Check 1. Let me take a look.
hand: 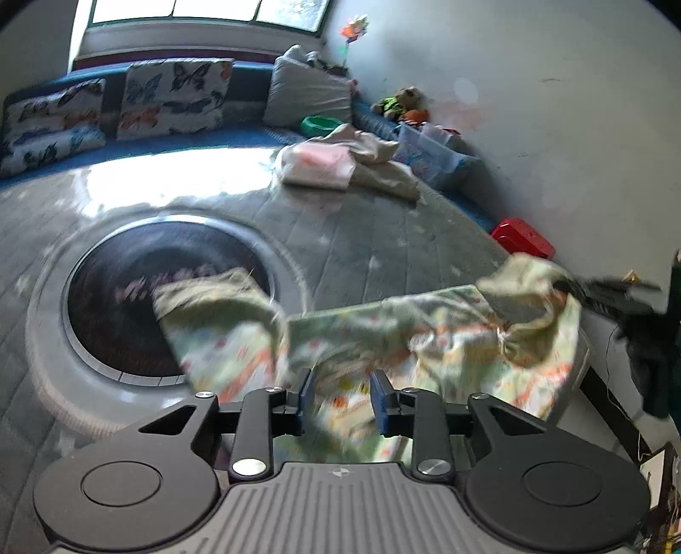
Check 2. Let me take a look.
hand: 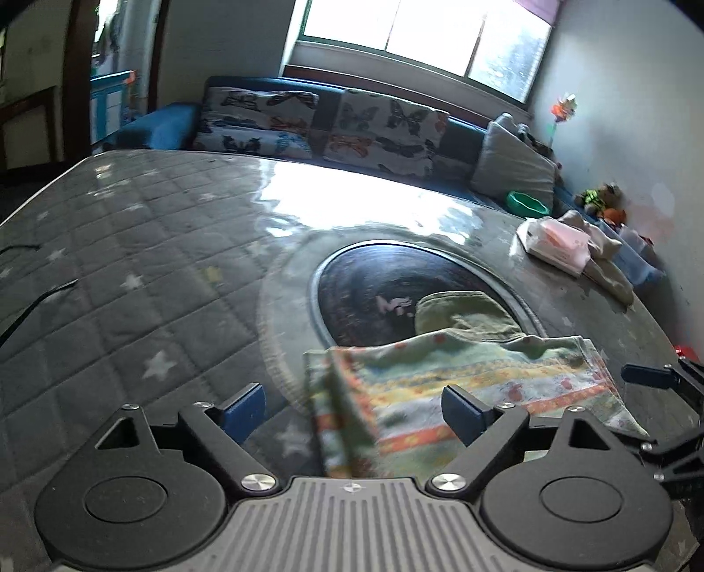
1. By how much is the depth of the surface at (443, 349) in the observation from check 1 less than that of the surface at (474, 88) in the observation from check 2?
176.1 cm
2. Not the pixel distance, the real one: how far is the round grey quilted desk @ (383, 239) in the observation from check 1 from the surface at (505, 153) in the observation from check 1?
147.7 cm
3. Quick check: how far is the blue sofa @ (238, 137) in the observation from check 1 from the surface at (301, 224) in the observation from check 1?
135.3 cm
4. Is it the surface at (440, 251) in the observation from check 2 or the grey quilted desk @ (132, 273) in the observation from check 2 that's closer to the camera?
The grey quilted desk @ (132, 273) in the observation from check 2
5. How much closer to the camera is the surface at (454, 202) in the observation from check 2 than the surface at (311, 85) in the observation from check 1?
109.8 cm
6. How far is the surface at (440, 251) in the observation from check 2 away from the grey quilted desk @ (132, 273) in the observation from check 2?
35.9 cm
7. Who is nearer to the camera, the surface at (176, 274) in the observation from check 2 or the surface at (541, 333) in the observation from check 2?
The surface at (176, 274) in the observation from check 2
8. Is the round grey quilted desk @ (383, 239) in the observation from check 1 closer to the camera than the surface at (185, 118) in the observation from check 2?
Yes
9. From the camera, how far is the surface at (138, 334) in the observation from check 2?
21.0 cm
